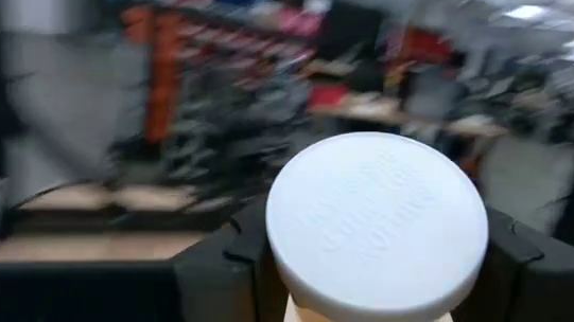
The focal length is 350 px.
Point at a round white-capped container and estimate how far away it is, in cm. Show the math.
Pixel: (379, 228)
Opposite edges: (266, 227), (487, 227)
Size in pixels = 487 - 266 = 221 px
Actual size ~ 4.4 cm
Depth = focal length * actual size / size in pixels = 350 * 4.4 / 221 = 7.0 cm
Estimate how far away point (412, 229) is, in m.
0.069
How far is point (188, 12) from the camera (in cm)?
202.6
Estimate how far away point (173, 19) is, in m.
2.043
